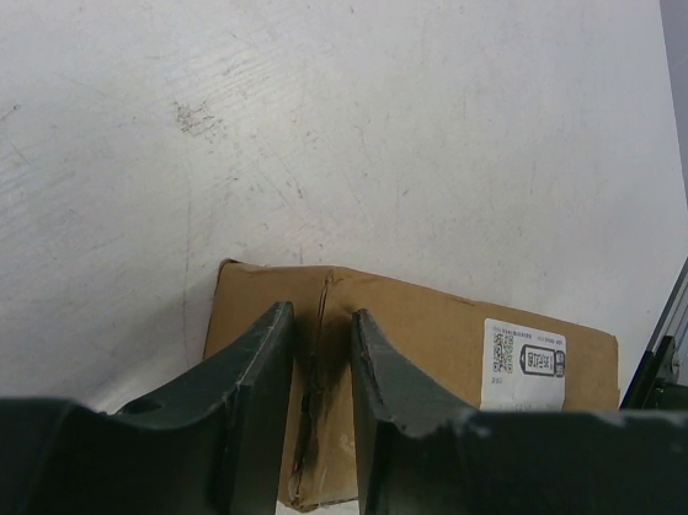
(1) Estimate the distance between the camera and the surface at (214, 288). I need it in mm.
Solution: 193 mm
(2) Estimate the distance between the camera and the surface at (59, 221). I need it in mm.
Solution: 155 mm
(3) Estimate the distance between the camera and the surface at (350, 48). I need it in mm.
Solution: 240 mm
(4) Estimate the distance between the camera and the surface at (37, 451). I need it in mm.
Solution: 31 mm
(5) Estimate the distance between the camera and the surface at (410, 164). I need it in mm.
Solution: 274 mm
